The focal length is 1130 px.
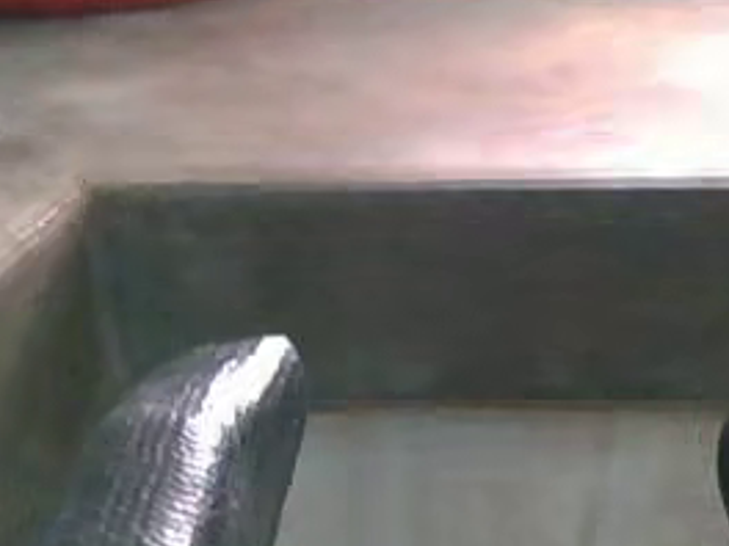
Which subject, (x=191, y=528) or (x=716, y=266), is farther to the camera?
(x=716, y=266)

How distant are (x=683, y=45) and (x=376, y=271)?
204mm

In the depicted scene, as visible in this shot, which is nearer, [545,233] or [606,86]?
[545,233]

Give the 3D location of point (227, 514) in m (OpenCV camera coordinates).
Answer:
(-0.009, 0.016, 0.075)

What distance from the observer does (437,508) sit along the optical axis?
40.4cm

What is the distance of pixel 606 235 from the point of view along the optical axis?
0.329 metres

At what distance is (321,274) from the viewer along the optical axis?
1.137ft

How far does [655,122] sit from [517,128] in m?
0.046

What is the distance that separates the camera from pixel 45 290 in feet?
1.117

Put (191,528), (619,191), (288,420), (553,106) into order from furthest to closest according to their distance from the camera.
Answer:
(553,106) > (619,191) > (288,420) > (191,528)

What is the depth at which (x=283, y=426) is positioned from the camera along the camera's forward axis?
9.6 centimetres

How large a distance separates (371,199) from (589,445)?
0.120 m

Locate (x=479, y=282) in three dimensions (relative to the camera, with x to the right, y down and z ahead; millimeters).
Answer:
(35, 3, 340)

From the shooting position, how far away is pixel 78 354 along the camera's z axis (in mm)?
364

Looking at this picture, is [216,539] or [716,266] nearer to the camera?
[216,539]

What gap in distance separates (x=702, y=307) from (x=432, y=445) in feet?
0.355

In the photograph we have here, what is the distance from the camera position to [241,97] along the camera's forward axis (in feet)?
1.462

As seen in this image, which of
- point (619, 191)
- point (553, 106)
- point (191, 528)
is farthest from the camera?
point (553, 106)

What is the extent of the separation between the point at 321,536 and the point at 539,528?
8.1 cm

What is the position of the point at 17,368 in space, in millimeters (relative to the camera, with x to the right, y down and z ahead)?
(-98, 27, 327)

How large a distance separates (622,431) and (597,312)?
0.059m

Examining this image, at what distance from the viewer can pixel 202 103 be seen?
44.1cm

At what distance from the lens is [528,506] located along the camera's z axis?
40.0 centimetres
